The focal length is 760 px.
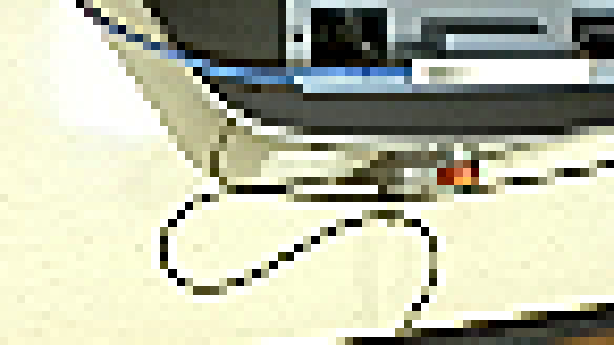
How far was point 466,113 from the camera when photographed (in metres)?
0.432

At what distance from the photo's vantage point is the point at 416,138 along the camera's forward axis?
16.74 inches

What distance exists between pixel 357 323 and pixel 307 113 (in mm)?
497

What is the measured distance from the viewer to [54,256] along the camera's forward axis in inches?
30.73

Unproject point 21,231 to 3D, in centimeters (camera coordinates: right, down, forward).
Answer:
(-26.3, 5.8, 77.0)

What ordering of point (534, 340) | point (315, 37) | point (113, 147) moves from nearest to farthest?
point (315, 37)
point (113, 147)
point (534, 340)

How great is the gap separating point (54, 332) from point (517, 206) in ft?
1.691

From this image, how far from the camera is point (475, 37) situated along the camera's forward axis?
0.402 m

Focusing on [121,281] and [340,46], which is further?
[121,281]

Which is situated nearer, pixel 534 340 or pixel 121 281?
pixel 121 281

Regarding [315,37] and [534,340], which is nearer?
[315,37]

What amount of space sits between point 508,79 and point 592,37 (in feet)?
0.251

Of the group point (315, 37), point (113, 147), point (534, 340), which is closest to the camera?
point (315, 37)

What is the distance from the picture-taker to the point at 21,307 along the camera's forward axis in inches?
30.90

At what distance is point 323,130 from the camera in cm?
41.5

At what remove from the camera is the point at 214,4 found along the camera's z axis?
15.56 inches

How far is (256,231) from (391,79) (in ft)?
1.402

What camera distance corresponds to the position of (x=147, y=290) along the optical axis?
0.809 m

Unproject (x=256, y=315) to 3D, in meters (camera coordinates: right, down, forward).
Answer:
(-0.053, 0.156, 0.840)

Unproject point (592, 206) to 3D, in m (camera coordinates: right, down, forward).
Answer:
(0.354, 0.040, 0.906)

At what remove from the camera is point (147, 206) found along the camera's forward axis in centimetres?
78.9

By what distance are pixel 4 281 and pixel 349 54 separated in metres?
0.504

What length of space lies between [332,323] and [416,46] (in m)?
0.502
